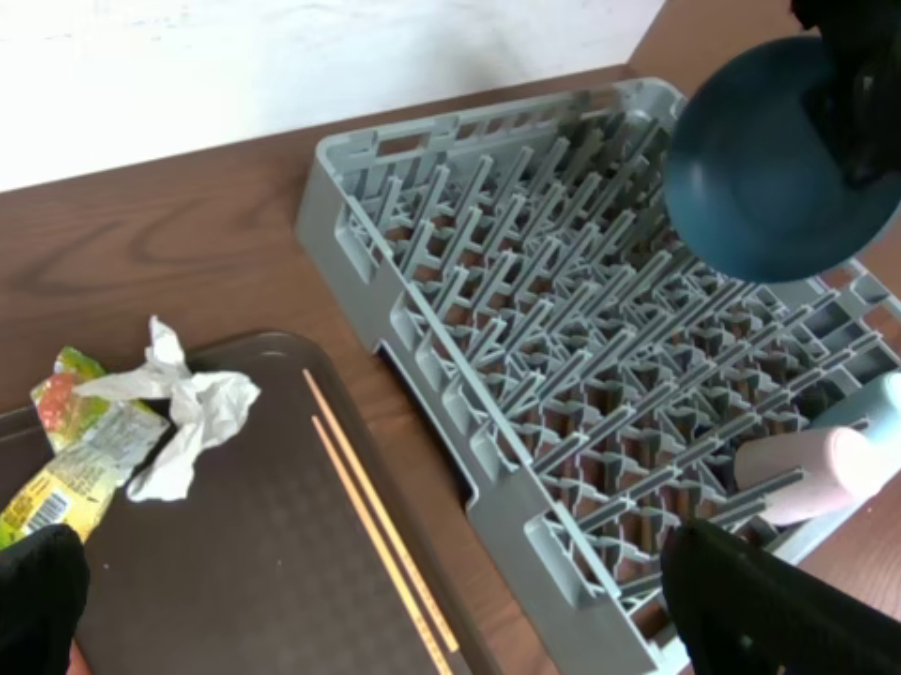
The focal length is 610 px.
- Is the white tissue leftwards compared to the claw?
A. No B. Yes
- B. Yes
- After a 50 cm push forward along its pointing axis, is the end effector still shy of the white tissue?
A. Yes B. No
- B. No
